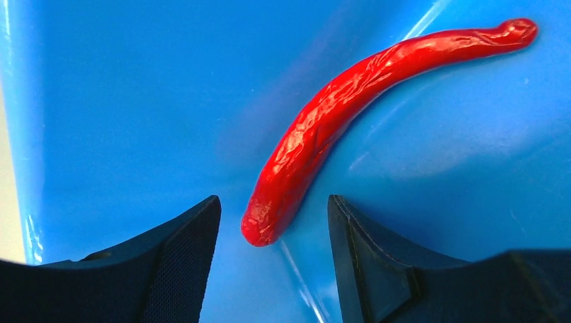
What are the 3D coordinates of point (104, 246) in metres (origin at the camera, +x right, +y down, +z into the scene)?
(-0.095, 0.042, 0.150)

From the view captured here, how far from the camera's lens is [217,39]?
99mm

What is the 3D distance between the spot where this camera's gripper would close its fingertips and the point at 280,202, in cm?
0.7

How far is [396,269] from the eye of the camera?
61 millimetres

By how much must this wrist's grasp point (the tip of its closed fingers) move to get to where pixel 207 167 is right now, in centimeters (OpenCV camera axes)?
(-3.6, -1.7, 0.8)

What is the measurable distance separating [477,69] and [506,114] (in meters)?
0.019

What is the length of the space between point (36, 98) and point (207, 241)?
0.076 m

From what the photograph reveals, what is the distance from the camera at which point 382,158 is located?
13.3 centimetres

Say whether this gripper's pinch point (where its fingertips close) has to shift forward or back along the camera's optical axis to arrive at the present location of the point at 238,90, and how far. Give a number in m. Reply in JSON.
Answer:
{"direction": "back", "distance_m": 0.028}

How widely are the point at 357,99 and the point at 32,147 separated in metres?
0.125

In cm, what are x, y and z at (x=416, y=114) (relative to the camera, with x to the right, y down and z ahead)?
(5.3, -2.1, 12.1)

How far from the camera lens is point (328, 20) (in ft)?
0.360

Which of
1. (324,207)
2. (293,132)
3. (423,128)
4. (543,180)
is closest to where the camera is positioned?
(543,180)

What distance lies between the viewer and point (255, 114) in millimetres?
137

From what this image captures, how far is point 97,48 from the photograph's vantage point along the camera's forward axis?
0.085 meters

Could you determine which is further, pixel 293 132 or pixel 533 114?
pixel 293 132

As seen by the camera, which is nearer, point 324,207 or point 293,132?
point 293,132

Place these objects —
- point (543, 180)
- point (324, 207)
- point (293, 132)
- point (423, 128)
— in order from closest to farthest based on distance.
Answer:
point (543, 180)
point (423, 128)
point (293, 132)
point (324, 207)

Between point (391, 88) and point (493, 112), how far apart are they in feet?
0.132

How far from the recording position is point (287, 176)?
14.8 cm

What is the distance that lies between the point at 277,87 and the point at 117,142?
70 mm

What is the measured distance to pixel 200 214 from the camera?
0.376 feet

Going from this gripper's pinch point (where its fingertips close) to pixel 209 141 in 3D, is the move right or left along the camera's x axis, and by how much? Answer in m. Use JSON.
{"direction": "left", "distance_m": 0.031}

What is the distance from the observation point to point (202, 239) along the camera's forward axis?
0.115 m

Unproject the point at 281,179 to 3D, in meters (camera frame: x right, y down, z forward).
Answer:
(-0.003, 0.007, 0.149)

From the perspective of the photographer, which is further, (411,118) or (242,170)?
(242,170)

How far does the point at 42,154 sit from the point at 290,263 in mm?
138
